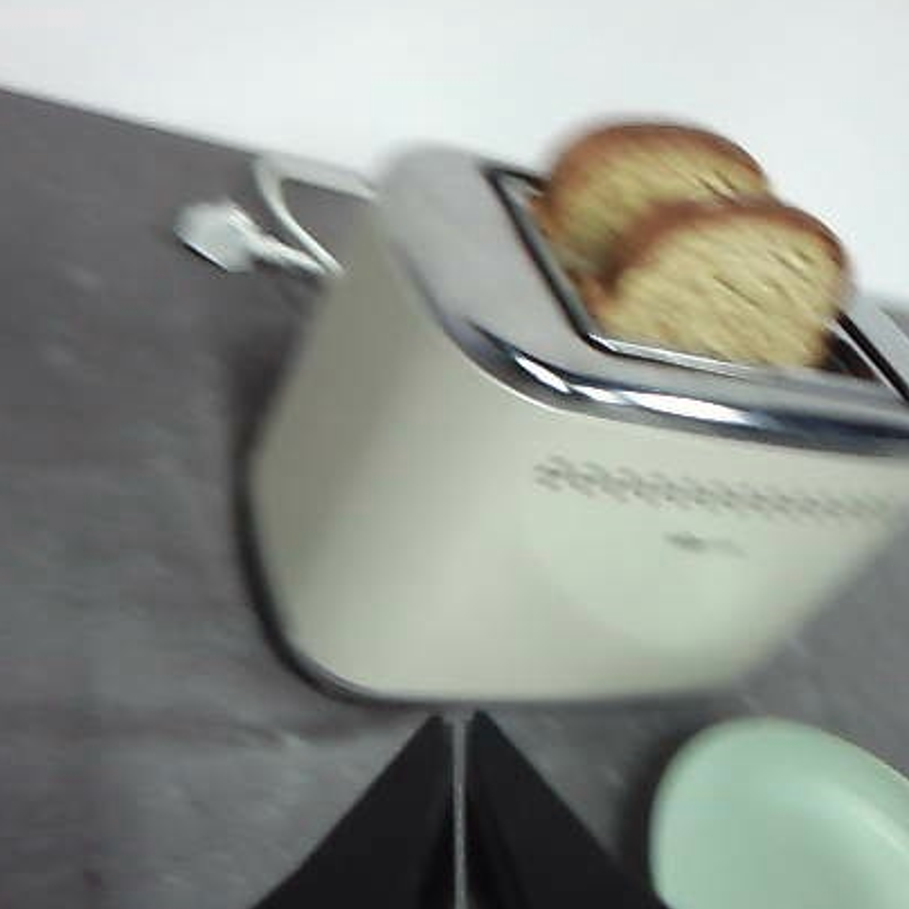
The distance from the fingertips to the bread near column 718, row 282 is twenty-seven centimetres.
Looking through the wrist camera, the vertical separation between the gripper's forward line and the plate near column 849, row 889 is twenty-five centimetres down.
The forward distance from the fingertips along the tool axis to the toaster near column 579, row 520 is twenty-one centimetres.
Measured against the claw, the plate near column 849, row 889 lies right.
